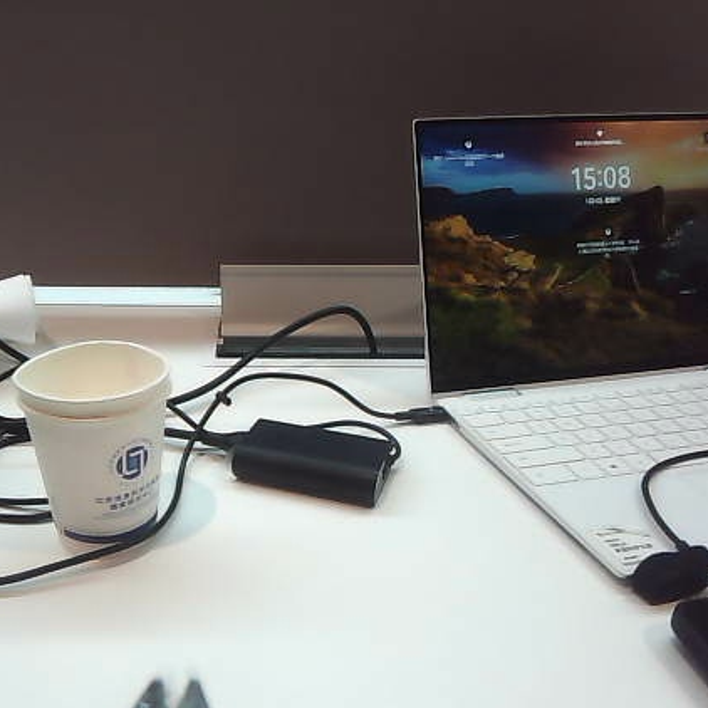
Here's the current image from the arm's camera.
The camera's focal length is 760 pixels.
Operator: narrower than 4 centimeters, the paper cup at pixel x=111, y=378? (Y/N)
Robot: N.
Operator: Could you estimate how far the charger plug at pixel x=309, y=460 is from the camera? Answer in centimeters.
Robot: 44.5 centimeters, roughly.
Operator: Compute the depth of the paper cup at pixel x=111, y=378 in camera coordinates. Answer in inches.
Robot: Close to 15.8 inches.
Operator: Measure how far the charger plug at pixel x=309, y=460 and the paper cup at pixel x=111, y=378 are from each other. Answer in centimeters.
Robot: I'd say 12.6 centimeters.
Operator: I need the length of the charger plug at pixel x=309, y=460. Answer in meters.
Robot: It comes to about 0.092 meters.
